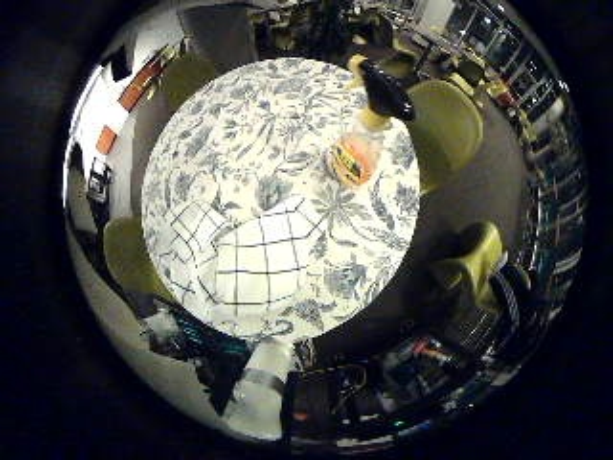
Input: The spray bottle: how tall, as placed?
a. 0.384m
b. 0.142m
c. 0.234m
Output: c
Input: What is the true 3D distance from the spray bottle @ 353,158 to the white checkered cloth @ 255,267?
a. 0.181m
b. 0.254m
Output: b
